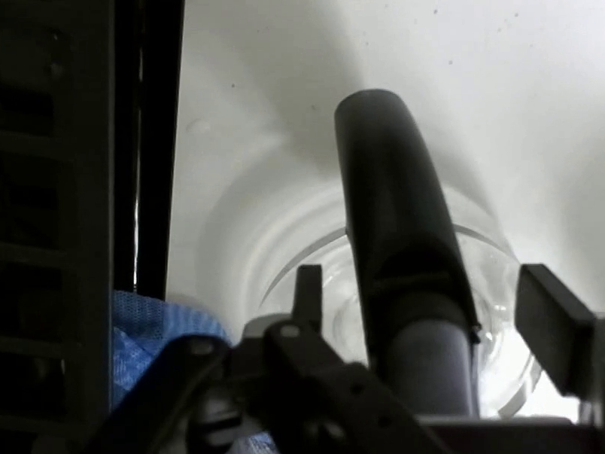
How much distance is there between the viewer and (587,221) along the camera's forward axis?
0.879 ft

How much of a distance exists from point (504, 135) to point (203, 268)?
0.528 ft

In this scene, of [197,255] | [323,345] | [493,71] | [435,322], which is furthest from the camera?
[197,255]

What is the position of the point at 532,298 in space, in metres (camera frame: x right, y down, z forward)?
(0.064, 0.020, 0.153)

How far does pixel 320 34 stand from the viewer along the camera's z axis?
0.775 feet

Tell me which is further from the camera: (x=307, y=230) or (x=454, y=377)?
(x=307, y=230)

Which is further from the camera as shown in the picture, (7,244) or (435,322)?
(7,244)

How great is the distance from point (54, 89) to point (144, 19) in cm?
4.9

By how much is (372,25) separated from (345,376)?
178 millimetres

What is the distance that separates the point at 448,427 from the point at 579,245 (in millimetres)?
215

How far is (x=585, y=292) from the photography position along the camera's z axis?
284 mm

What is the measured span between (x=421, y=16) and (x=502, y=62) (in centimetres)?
4.1

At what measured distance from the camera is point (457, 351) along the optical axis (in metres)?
0.136

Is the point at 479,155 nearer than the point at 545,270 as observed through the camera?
No

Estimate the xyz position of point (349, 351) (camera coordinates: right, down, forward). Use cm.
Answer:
(2.6, 6.8, 30.2)

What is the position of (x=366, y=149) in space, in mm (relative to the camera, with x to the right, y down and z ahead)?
(23, -27, 194)

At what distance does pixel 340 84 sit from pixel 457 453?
186 millimetres

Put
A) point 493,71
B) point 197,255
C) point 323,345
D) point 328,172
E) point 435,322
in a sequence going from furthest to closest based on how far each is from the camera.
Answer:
point 197,255
point 328,172
point 493,71
point 435,322
point 323,345

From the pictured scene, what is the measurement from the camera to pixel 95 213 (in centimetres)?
23.8

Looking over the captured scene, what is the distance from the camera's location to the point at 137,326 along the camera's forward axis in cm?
29.4

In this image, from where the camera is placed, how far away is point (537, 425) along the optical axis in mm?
93

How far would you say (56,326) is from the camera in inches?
11.01

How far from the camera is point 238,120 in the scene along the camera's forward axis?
0.253 meters
